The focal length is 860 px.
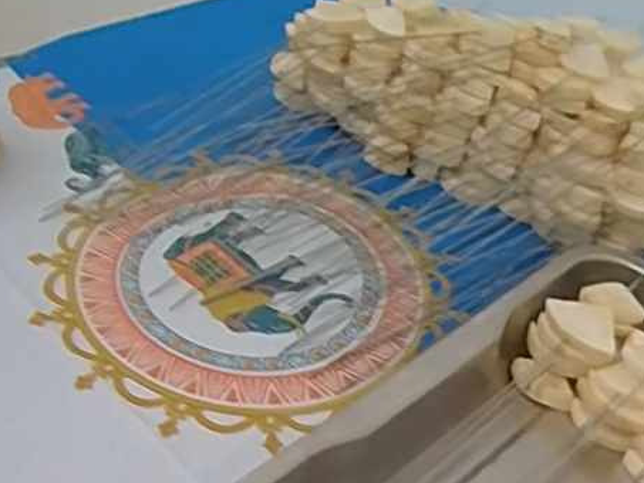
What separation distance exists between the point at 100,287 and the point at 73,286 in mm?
18

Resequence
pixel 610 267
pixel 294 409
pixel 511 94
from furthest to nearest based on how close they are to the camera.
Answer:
1. pixel 511 94
2. pixel 610 267
3. pixel 294 409

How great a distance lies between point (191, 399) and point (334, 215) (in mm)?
204

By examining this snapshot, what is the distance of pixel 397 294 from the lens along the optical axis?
59.1 centimetres

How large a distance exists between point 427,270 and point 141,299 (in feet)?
0.653

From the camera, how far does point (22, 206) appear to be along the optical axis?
0.614m

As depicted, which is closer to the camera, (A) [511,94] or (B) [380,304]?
(B) [380,304]

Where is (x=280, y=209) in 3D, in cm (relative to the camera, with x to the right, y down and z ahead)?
(-3.2, -2.2, 64.9)

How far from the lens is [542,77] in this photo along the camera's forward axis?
643 mm

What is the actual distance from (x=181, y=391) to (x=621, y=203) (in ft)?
1.071

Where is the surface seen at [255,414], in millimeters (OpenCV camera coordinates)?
(-40, 103, 500)

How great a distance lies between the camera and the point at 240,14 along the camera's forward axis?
2.976ft

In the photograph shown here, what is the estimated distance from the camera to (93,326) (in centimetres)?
53.4

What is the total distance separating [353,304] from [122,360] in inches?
6.26

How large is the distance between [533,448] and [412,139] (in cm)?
27.7

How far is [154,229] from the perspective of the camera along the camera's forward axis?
0.619 m

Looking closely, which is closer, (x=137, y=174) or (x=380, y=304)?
(x=380, y=304)

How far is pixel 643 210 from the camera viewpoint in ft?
1.985

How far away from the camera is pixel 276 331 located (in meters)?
0.557

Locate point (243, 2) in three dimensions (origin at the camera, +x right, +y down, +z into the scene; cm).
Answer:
(-8.3, -24.2, 92.0)

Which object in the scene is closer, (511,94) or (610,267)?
(610,267)

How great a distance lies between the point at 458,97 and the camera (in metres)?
0.677

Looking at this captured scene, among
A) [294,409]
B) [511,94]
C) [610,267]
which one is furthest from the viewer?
[511,94]
